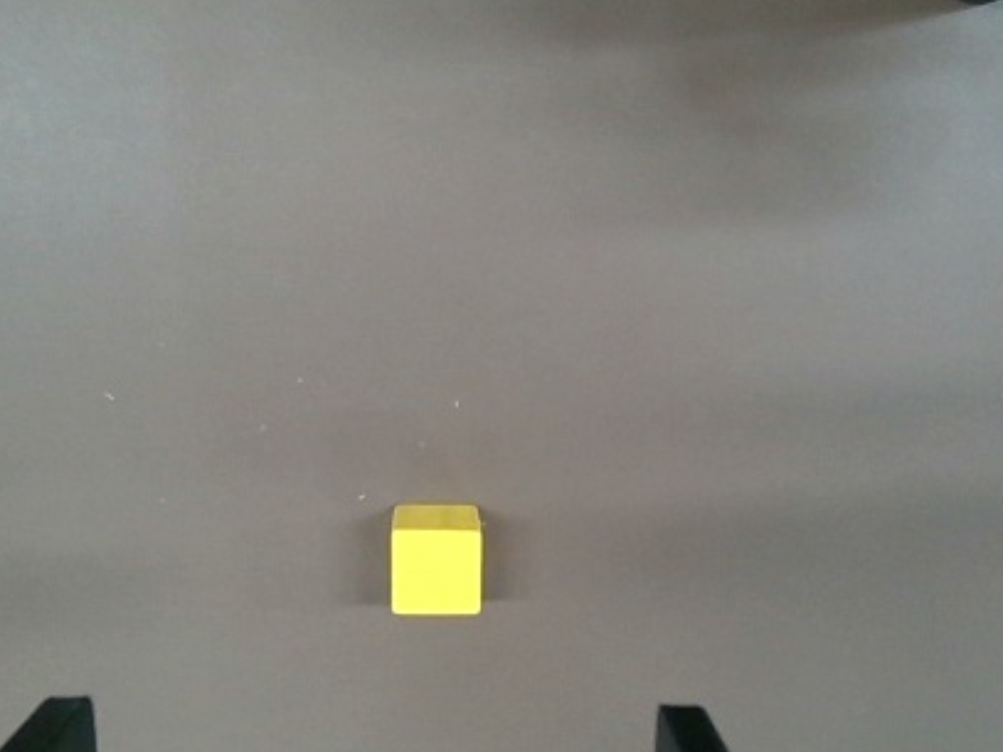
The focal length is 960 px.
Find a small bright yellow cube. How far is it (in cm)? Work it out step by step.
Location: (437, 538)
Endpoints: (437, 506), (437, 615)
Size in pixels = 615 - 506 = 109 px
Real size ≈ 6.0 cm
Depth = focal length · real size / size in pixels = 960 · 6.0 / 109 = 52.8 cm
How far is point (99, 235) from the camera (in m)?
0.53
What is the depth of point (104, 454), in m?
0.56
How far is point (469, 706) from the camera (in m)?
0.59
